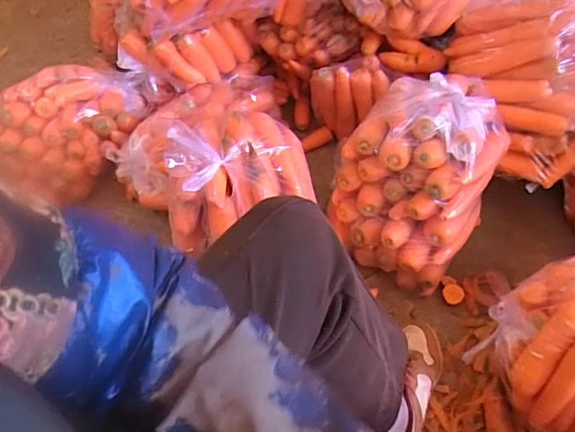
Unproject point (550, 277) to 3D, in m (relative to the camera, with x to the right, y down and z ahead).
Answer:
(0.382, 0.089, 0.707)

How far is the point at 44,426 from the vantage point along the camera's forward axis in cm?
19.5

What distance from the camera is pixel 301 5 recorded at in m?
1.046

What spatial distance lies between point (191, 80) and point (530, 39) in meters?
0.696

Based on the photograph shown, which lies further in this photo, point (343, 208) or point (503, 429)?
point (343, 208)

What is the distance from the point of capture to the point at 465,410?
30.84 inches

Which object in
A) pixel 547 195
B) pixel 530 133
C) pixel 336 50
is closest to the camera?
pixel 530 133

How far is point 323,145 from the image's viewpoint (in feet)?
3.896

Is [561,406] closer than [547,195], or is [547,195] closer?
[561,406]

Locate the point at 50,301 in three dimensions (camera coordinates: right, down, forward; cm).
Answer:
(-11.8, 4.2, 24.2)

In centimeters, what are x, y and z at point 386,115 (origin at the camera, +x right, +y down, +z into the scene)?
(16.4, -16.5, 80.4)

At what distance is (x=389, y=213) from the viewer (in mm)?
837

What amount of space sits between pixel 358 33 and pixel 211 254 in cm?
76.5

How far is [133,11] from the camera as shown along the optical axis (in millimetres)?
989

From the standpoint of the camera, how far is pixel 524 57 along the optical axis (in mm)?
821

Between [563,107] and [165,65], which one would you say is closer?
[563,107]

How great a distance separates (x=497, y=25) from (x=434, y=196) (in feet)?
1.109

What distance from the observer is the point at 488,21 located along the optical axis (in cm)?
85.9

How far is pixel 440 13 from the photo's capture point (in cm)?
88.7

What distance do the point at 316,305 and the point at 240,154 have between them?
339 mm

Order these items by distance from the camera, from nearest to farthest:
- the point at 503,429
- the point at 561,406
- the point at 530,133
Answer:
the point at 561,406 → the point at 503,429 → the point at 530,133

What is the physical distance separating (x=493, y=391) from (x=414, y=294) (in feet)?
0.652

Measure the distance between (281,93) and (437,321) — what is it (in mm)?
719
